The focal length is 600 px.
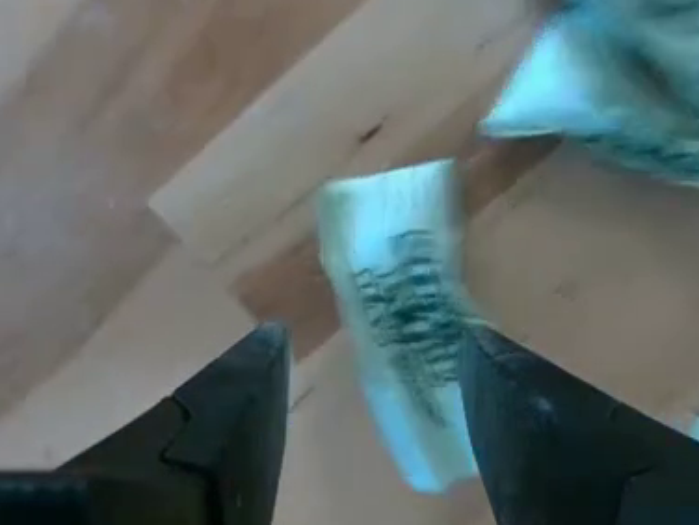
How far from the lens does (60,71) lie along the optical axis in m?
0.110

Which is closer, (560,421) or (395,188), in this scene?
(560,421)

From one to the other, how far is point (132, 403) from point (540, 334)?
0.085 m

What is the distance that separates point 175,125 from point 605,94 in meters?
0.078

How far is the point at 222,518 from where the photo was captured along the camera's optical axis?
0.225 ft

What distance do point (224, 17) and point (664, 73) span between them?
0.260 feet

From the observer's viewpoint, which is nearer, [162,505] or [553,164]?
[162,505]

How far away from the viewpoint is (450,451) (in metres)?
0.120

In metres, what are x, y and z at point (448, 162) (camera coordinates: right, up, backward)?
(0.019, 0.019, -0.117)

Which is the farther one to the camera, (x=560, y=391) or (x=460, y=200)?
(x=460, y=200)

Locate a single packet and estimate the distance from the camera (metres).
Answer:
(421, 442), 0.119 metres

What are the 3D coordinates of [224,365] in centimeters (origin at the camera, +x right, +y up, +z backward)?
(-1.8, -1.5, -8.6)

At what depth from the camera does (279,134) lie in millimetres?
114

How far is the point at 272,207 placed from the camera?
117mm

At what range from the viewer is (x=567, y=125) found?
10.8cm

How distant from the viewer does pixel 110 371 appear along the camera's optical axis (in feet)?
0.400

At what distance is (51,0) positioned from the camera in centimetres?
10.7

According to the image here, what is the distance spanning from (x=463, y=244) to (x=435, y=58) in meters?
0.036
